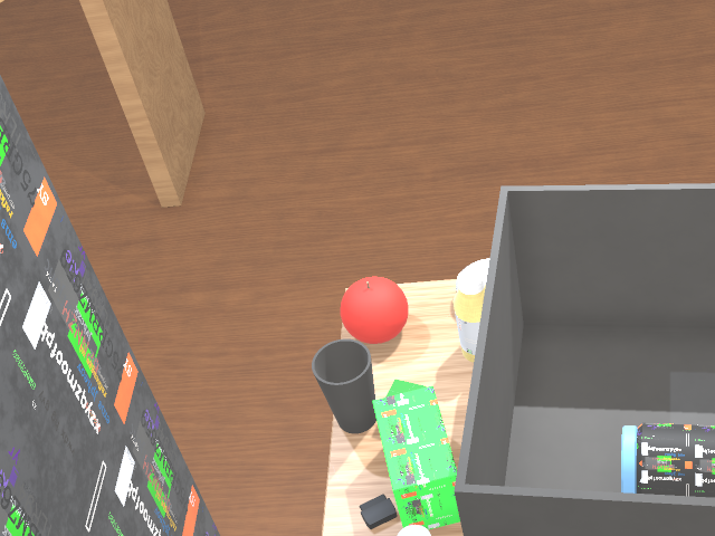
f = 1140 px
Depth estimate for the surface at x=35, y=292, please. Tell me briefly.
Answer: About 1.35 meters.
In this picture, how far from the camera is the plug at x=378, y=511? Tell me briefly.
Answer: 1.24 meters from the camera.
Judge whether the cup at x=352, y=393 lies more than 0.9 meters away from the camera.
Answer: Yes
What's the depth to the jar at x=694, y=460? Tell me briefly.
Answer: About 1.13 meters from the camera.
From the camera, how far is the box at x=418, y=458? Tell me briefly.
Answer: Maybe 1.19 meters.
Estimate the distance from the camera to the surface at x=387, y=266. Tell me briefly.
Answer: Maybe 2.47 meters.
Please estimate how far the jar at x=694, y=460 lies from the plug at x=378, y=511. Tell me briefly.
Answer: They're about 0.34 meters apart.
